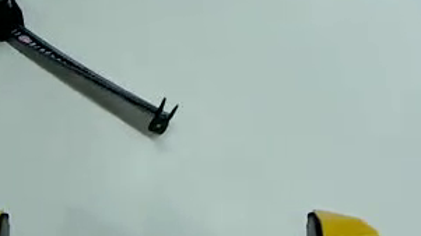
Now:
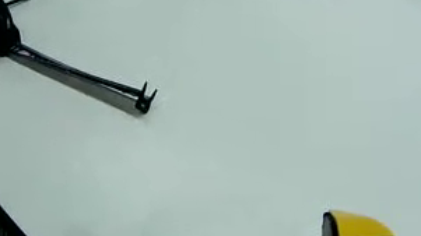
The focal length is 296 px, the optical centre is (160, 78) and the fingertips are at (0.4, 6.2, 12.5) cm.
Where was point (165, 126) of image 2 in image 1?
[182, 150]
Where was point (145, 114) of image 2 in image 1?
[161, 135]
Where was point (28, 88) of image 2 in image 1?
[28, 84]
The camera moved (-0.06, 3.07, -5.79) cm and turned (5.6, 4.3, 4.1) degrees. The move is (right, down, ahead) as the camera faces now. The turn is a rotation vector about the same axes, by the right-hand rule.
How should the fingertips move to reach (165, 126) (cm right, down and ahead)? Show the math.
In image 1: (182, 150)
Lens distortion: small
With the camera's turn undone = (182, 150) rotated by (-5.6, -4.3, -4.1) degrees = (166, 180)
Disparity in y = 180 - 126 = 54 px
Pixels from centre = 180 - 78 = 102 px
Depth = (focal length × move down - pixels from centre × move ahead) / disparity = (296 × 3.07 - 102 × (-5.79)) / 54 = (908.72 - (-590.58)) / 54 = 1499.3 / 54 = 27.8 cm
Right of the camera = (x - centre x) × depth / focal length = (165 - 160) × 27.8 / 296 = 0.5 cm
Down from the camera = (y - centre y) × depth / focal length = (126 - 78) × 27.8 / 296 = 4.5 cm
From the fingertips = (right, down, depth) - fingertips = (0.5, 4.5, 27.8) - (0.4, 6.2, 12.5) = (0.1, -1.7, 15.3) cm
Between the fingers? no
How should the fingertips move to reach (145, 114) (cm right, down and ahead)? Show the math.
In image 1: (161, 135)
Lens distortion: small
With the camera's turn undone = (161, 135) rotated by (-5.6, -4.3, -4.1) degrees = (144, 166)
Disparity in y = 166 - 114 = 52 px
Pixels from centre = 166 - 78 = 88 px
Depth = (focal length × move down - pixels from centre × move ahead) / disparity = (296 × 3.07 - 88 × (-5.79)) / 52 = (908.72 - (-509.52)) / 52 = 1418.24 / 52 = 27.3 cm
Right of the camera = (x - centre x) × depth / focal length = (145 - 160) × 27.3 / 296 = -1.4 cm
Down from the camera = (y - centre y) × depth / focal length = (114 - 78) × 27.3 / 296 = 3.3 cm
From the fingertips = (right, down, depth) - fingertips = (-1.4, 3.3, 27.3) - (0.4, 6.2, 12.5) = (-1.8, -2.9, 14.8) cm
Between the fingers? no
